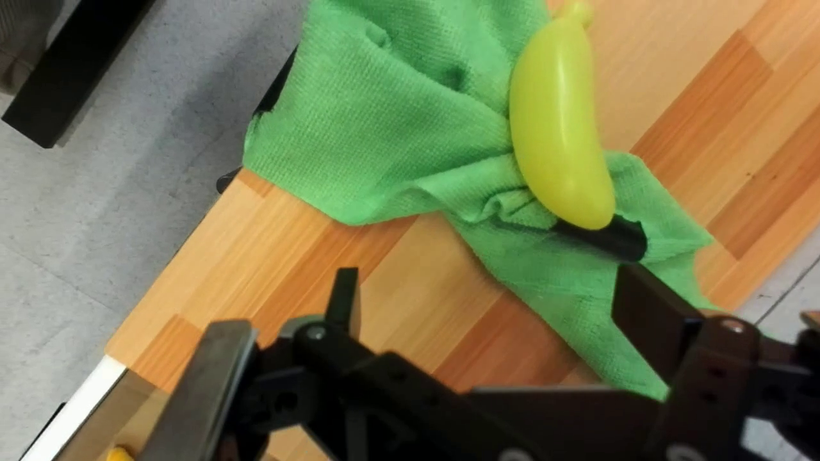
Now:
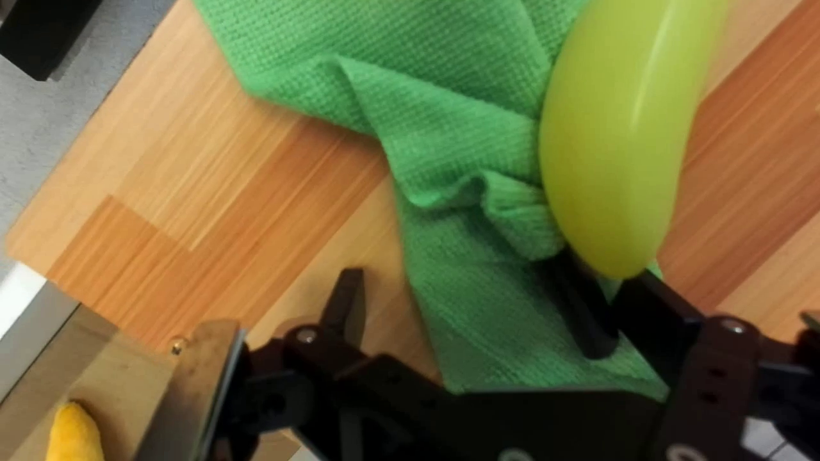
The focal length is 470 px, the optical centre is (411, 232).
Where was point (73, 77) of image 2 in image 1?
[78, 144]
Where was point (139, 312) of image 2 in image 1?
hidden
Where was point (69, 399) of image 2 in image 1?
[116, 445]
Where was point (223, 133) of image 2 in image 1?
[249, 273]
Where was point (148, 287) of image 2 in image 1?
hidden
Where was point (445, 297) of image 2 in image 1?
hidden
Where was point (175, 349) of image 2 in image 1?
hidden
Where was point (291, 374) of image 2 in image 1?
on the gripper
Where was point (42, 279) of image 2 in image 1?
[123, 367]
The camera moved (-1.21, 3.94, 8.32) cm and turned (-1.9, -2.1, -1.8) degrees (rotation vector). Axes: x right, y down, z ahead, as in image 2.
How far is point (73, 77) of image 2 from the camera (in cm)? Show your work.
Match in image 1: (78, 144)
Lens distortion: small
With the camera's turn undone = (78, 144) rotated by (1.9, 2.1, 1.8) degrees = (104, 120)
Disparity in y = 120 − 77 = 43 px
Pixels from centre = 120 − 232 = -112 px
Depth = (focal length × move down − pixels from centre × move ahead) ÷ disparity = (470 × 3.94 − (-112) × 8.32) ÷ 43 = (1851.8 − (-931.84)) ÷ 43 = 2783.64 ÷ 43 = 64.7 cm
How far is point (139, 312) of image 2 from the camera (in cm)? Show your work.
Match in image 1: hidden, so can't triangulate
Estimated depth ≈ 15.5 cm
